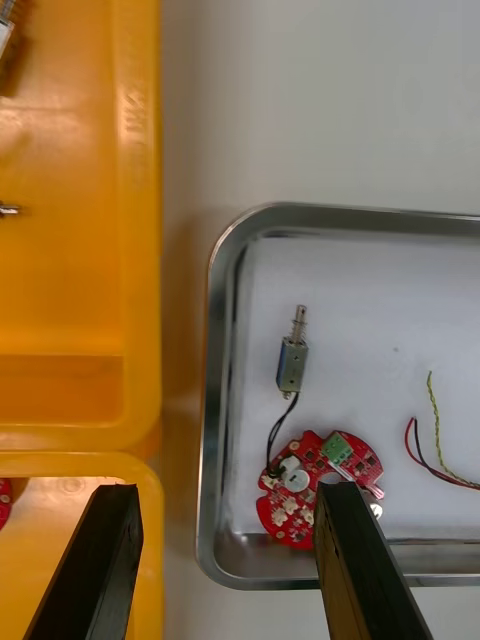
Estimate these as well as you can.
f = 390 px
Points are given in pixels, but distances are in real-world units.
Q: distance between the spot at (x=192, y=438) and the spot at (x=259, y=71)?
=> 222 mm
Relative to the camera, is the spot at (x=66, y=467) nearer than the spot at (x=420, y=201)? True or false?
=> True
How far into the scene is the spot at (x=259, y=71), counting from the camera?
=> 204 mm
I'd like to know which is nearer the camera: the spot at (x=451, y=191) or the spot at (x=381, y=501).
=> The spot at (x=451, y=191)
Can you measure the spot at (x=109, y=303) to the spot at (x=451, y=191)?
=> 212 mm
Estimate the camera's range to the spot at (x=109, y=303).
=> 230 mm
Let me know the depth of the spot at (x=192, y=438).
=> 263 mm
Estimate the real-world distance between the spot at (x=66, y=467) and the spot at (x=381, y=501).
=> 224 mm
